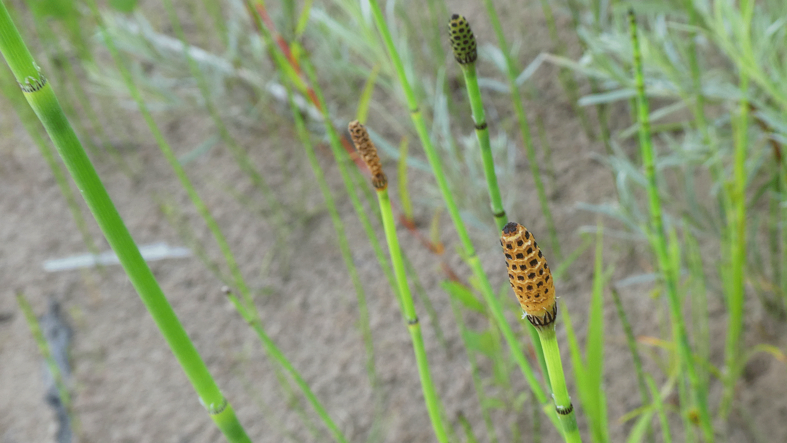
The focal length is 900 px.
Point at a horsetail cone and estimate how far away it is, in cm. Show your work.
Pixel: (529, 275)
Edge pixels: (511, 221), (546, 325)
Size in the image = sqrt((546 - 511)^2 + (325 - 221)^2) = 110 px
True size ≈ 2.0 cm
Distance = focal length * true size / size in the image = 900 * 2.0 / 110 = 16.4 cm
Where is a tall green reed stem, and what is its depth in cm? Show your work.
Pixel: (663, 243)
Edge pixels: (628, 12), (710, 441)
Size in the image = sqrt((710 - 628)^2 + (441 - 12)^2) = 437 px
True size ≈ 14.3 cm
Distance = focal length * true size / size in the image = 900 * 14.3 / 437 = 29.5 cm
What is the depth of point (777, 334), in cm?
38.7
